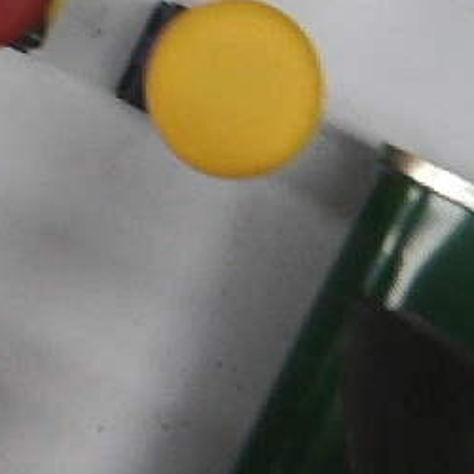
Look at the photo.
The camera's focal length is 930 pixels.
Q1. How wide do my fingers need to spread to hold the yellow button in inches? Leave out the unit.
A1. 1.5

